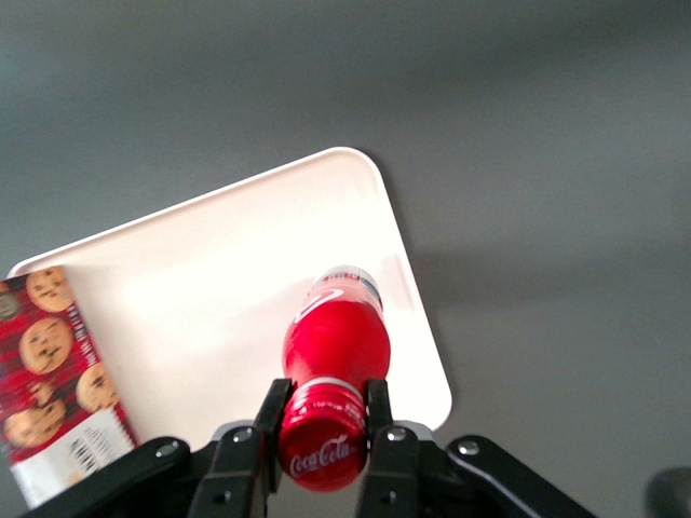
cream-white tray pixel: 206,292
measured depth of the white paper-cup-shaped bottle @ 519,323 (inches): Not in this picture
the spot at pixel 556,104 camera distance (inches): 12.4
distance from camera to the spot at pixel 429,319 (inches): 13.9
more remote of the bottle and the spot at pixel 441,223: spot at pixel 441,223
